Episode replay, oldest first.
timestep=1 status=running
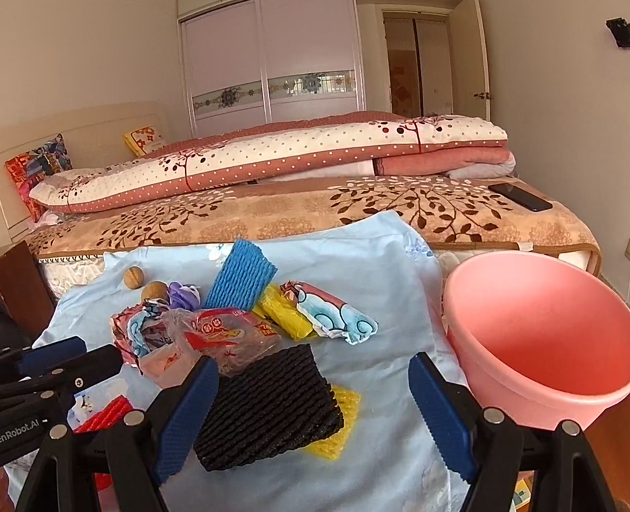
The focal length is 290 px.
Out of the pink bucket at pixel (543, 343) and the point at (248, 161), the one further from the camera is the point at (248, 161).
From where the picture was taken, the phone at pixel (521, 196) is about 502 mm away.
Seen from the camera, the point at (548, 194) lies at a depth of 1426 mm.
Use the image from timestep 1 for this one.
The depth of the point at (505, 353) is 322 mm.
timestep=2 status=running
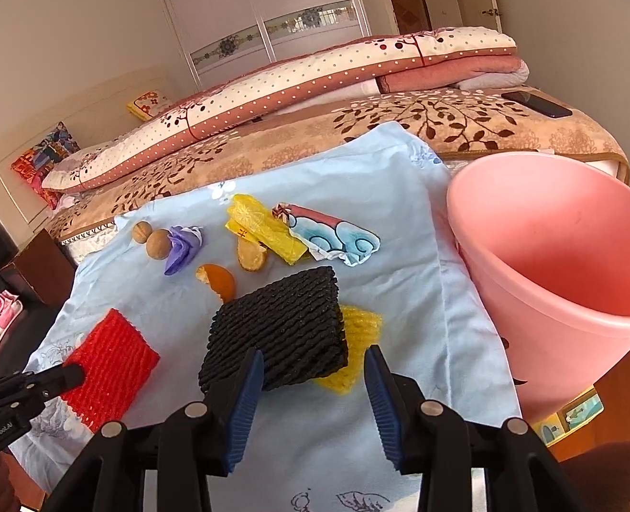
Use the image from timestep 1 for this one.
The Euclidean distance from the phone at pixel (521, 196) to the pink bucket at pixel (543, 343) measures 352 mm.
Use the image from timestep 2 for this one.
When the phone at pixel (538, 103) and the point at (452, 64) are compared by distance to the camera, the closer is the phone at pixel (538, 103).
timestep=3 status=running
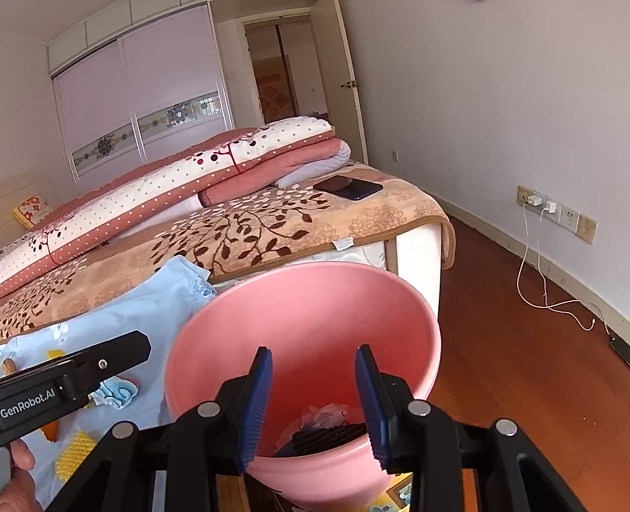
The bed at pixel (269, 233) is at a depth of 495 mm.
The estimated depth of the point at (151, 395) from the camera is 215 mm.
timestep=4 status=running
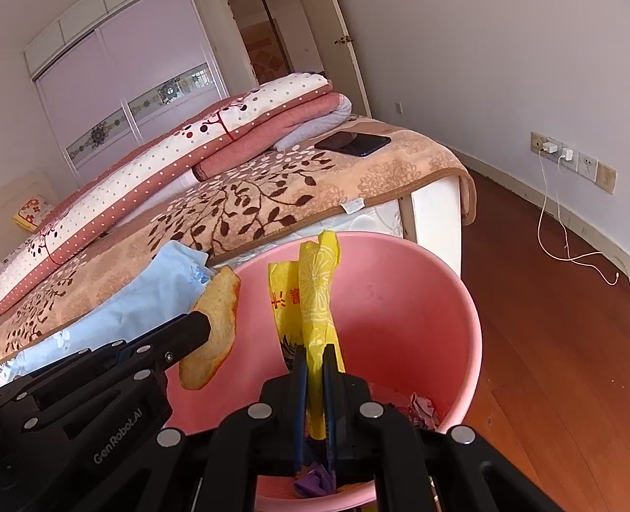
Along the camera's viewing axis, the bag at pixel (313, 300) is 118 mm out.
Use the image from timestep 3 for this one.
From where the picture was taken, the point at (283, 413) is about 350 mm away.
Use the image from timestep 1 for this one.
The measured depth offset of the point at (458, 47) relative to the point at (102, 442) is 2216 mm.
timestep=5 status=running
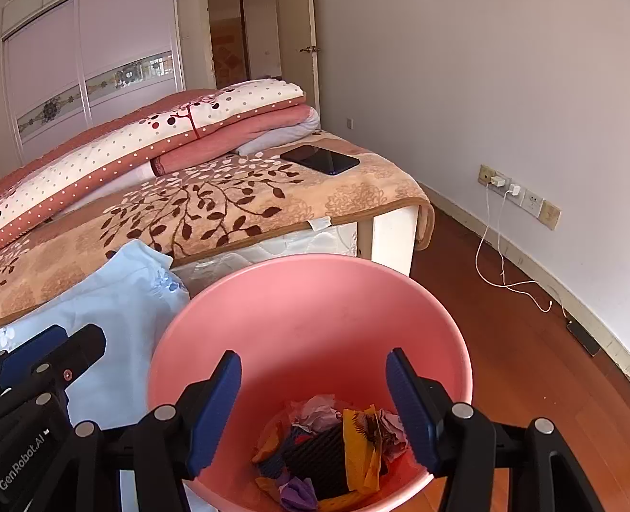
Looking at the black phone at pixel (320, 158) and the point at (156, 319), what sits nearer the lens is the point at (156, 319).
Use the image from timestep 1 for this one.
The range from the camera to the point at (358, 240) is 408 mm.
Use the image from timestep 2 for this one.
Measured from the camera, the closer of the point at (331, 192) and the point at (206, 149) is the point at (331, 192).
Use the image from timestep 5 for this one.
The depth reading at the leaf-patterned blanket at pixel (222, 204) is 429 mm.
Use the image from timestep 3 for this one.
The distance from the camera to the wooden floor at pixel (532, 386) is 581 mm.
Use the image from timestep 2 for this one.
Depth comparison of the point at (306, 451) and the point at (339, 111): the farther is the point at (339, 111).
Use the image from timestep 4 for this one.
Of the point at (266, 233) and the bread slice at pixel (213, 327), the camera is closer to the bread slice at pixel (213, 327).
